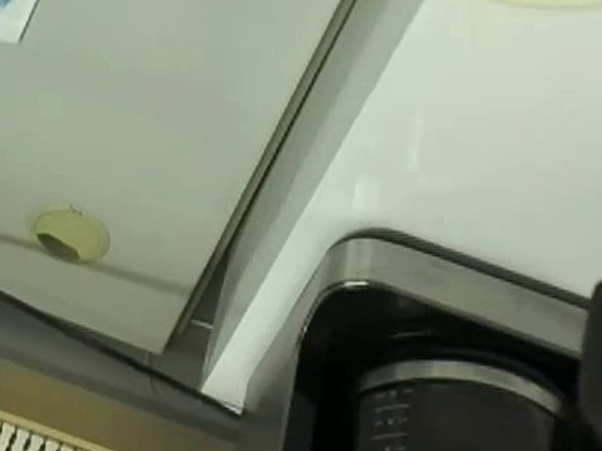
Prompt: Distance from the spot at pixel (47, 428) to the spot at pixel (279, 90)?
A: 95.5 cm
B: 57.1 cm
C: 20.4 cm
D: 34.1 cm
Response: D

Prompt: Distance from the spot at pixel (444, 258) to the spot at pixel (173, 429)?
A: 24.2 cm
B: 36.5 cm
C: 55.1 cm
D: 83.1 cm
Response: B

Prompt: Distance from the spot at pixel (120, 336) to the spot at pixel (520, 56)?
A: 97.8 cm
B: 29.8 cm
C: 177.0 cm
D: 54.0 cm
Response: D

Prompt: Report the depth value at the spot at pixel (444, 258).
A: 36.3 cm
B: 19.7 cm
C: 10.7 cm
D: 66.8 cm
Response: D

